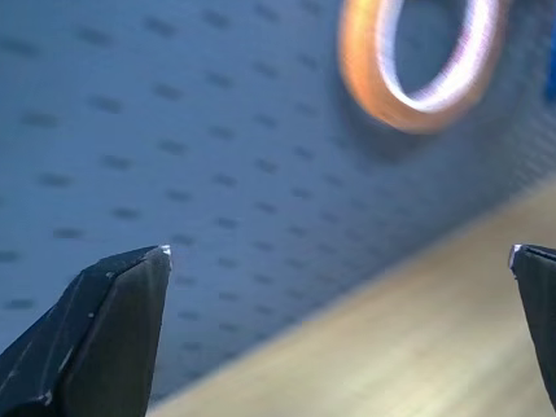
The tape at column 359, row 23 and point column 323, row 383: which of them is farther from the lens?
I'd go with point column 323, row 383.
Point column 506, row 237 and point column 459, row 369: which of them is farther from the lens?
I'd go with point column 506, row 237.
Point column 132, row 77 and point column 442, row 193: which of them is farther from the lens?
I'd go with point column 442, row 193.
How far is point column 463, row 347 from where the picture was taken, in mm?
It's roughly 325 millimeters from the lens.
